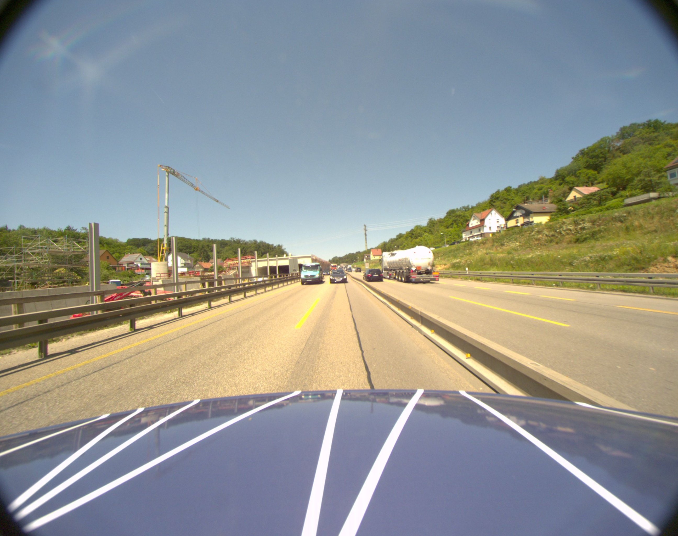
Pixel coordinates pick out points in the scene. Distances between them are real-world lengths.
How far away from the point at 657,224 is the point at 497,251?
1679 centimetres

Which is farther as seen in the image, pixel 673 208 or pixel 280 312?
pixel 673 208

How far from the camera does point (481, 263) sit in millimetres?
29005

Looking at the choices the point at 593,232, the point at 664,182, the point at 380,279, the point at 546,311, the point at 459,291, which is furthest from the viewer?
the point at 664,182

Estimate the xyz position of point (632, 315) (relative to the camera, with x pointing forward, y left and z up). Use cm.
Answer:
(706, -867, -132)

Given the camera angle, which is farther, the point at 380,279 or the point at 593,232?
the point at 593,232

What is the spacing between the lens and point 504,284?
18312 mm

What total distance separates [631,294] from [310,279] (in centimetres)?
2095

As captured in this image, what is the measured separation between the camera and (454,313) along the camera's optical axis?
813 centimetres

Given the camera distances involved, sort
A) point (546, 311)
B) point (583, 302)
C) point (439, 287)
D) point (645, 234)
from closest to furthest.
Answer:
1. point (546, 311)
2. point (583, 302)
3. point (439, 287)
4. point (645, 234)

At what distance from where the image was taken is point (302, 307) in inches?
408

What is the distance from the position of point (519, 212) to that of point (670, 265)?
72.4 metres

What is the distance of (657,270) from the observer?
13.5 metres

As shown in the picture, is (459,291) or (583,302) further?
(459,291)

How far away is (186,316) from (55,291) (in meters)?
30.1

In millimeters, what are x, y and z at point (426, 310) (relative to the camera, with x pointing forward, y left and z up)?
(8914, -3216, -1483)

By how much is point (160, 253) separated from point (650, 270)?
2939 inches

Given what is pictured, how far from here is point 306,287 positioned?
21.9 m

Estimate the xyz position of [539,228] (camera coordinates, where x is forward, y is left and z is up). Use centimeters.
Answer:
(4182, -3504, 746)

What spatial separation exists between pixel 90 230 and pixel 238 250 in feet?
49.1

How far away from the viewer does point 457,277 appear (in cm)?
2723

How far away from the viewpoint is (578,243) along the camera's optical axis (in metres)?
32.8

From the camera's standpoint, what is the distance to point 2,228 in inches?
2420
